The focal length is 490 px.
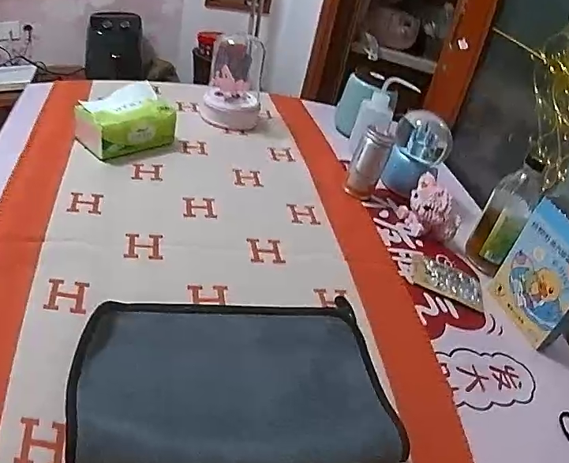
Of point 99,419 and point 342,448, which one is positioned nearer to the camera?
point 99,419

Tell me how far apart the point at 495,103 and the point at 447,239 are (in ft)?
1.307

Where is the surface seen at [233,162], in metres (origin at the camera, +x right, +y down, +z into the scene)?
(-0.076, -0.110, 0.768)

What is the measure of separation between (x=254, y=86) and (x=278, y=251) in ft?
1.324

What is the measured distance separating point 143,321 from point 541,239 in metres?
0.527

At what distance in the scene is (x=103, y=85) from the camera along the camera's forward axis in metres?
0.931

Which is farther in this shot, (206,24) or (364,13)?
(206,24)

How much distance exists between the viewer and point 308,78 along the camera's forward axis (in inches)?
72.32

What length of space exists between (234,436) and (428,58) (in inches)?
76.45

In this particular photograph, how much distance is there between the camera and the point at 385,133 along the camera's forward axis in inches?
29.32

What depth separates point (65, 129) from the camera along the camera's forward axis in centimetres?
74.9

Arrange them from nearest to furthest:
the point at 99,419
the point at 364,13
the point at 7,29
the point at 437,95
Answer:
the point at 99,419 < the point at 437,95 < the point at 364,13 < the point at 7,29

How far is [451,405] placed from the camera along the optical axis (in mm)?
489

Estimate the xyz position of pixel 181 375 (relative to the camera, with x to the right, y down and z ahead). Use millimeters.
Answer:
(-91, 127, 410)

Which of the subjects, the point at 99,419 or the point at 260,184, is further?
the point at 260,184

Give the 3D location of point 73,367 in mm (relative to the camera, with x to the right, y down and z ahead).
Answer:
(-178, 113, 373)

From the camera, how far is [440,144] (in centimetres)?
79.0

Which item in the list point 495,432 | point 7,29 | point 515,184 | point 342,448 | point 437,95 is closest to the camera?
point 342,448

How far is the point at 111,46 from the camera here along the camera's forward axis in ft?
5.925

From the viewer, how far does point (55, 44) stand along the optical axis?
1960mm

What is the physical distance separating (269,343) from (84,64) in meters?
2.013

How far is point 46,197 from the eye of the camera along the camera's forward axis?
1.927 feet

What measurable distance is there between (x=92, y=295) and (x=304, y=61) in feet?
5.876
